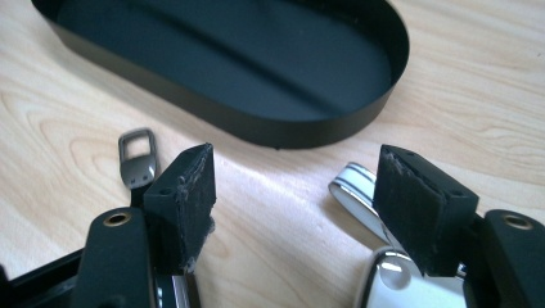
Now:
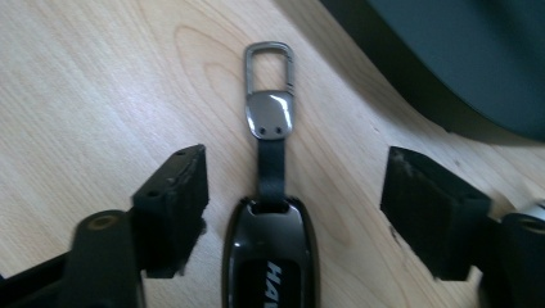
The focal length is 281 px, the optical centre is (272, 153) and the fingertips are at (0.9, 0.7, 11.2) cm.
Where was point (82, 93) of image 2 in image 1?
out of view
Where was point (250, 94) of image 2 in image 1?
[121, 161]
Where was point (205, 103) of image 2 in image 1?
[92, 181]
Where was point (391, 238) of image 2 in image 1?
[277, 249]
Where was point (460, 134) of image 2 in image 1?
[288, 147]
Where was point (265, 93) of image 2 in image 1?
[134, 159]
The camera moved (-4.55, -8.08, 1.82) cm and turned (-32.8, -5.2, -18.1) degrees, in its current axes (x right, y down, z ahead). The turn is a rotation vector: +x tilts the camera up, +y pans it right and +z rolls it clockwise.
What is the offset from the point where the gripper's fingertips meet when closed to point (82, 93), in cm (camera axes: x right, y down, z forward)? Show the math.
In image 1: out of view, so can't triangulate
Depth ≈ 12.6 cm
Right of the camera = (x - centre x) · depth / focal length = (82 - 272) · 12.6 / 281 = -8.5 cm
Down from the camera = (y - centre y) · depth / focal length = (93 - 153) · 12.6 / 281 = -2.7 cm
From the fingertips = (right, down, depth) - fingertips = (-8.5, -2.7, 12.6) - (0.9, 0.7, 11.2) = (-9.4, -3.4, 1.4) cm
Would the fingertips close on that exact spot? no
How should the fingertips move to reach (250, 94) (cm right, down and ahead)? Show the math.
In image 1: (121, 161)
Lens distortion: small
Corrected for the turn = (121, 161) rotated by (32.8, 5.2, 18.1) degrees = (158, -67)
Shift in y = -67 - 94 = -161 px
Pixels from centre = -67 - 153 = -220 px
Depth = (focal length · move down - pixels from centre · move ahead) / shift = (281 · (-8.08) - (-220) · 1.82) / (-161) = (-2270.48 - (-400.4)) / (-161) = -1870.08 / (-161) = 11.6 cm
Right of the camera = (x - centre x) · depth / focal length = (250 - 272) · 11.6 / 281 = -0.9 cm
Down from the camera = (y - centre y) · depth / focal length = (94 - 153) · 11.6 / 281 = -2.4 cm
From the fingertips = (right, down, depth) - fingertips = (-0.9, -2.4, 11.6) - (0.9, 0.7, 11.2) = (-1.8, -3.1, 0.4) cm
Would the fingertips close on that exact spot? no
